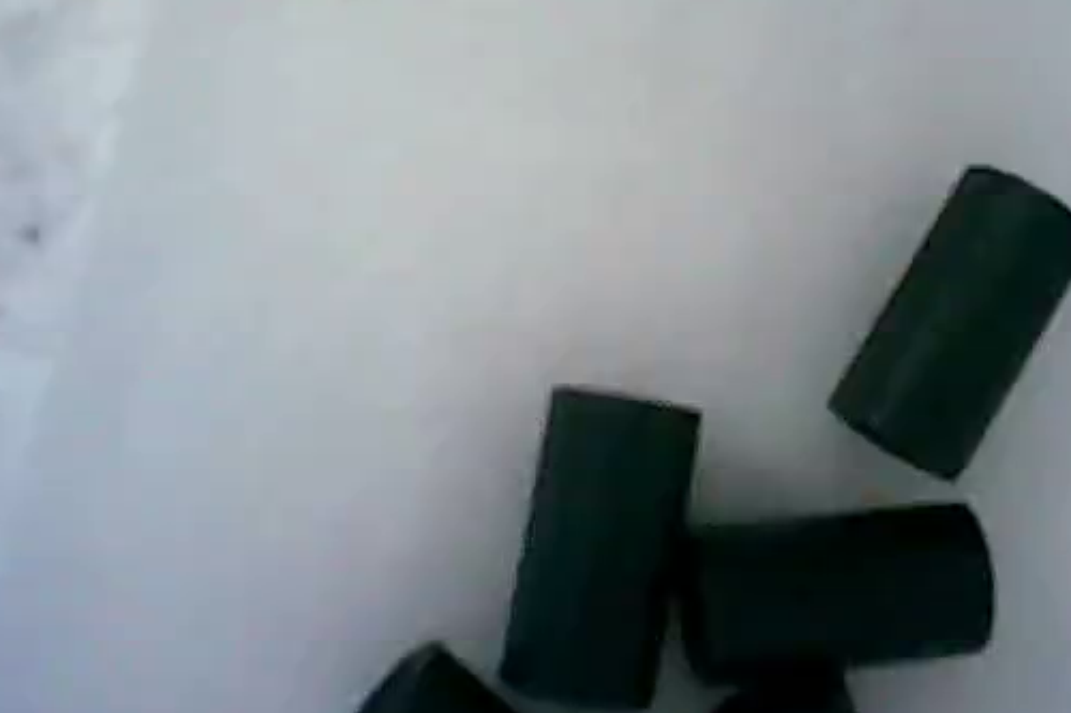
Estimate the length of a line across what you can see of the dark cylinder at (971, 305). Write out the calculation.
True span: about 6.8 cm
Edge pixels: (887, 451), (1038, 189)
Span in pixels = sqrt((1038 - 887)^2 + (451 - 189)^2) = 302 px
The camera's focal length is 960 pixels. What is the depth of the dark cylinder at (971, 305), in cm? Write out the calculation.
Depth = focal length * true span / span in pixels = 960 * 6.8 / 302 = 21.6 cm
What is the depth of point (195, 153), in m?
0.269
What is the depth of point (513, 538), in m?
0.263
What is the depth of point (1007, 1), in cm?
26.3
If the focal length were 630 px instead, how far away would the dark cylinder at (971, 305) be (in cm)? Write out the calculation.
Depth = focal length * true span / span in pixels = 630 * 6.8 / 302 = 14.2 cm
